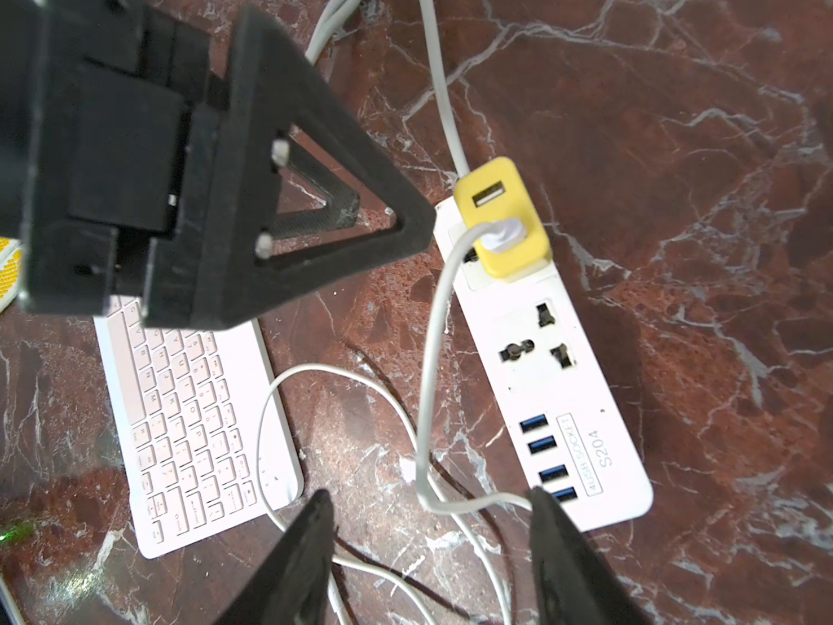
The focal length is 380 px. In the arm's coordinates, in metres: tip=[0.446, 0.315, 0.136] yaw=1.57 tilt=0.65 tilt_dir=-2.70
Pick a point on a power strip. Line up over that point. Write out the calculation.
Power strip: at (556, 369)
Spot straight below the gripper: (500, 413)
Error right in the picture ~ 0.031 m
Error up in the picture ~ 0.025 m
Picture right, in the arm's axes = (cos(yaw), sin(yaw)) = (cos(1.57), sin(1.57)) = (0.001, 1.000)
Picture up, in the arm's axes = (-sin(yaw), cos(yaw)) = (-1.000, 0.001)
Move = error right * picture right + error up * picture up = 0.031 * (0.001, 1.000) + 0.025 * (-1.000, 0.001) = (-0.025, 0.031) m
Goal = tip + move = (0.446, 0.315) + (-0.025, 0.031) = (0.421, 0.346) m
Length of the move = sqrt((-0.025)**2 + 0.031**2) = 0.040 m
Lined up before the move (within 0.02 m)? 0.040 >= 0.02, so no
